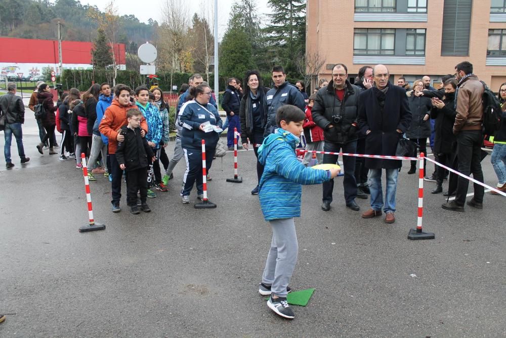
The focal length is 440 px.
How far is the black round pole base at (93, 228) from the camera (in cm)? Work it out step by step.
Edge pixels: (78, 229), (105, 225)
Actual size ≈ 37.5 cm
Apparent size = √((105 − 78)² + (229 − 225)²) = 27 px
Distance from the camera = focal length × actual size / apparent size = 440 × 37.5 / 27 = 611.1 cm
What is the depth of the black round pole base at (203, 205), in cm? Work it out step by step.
Edge pixels: (194, 205), (216, 205)
Actual size ≈ 37.4 cm
Apparent size = 216 − 194 = 22 px
Distance from the camera = focal length × actual size / apparent size = 440 × 37.4 / 22 = 748.0 cm
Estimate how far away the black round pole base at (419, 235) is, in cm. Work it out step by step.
Edge pixels: (407, 234), (434, 234)
Actual size ≈ 35.1 cm
Apparent size = 434 − 407 = 27 px
Distance from the camera = focal length × actual size / apparent size = 440 × 35.1 / 27 = 572.0 cm
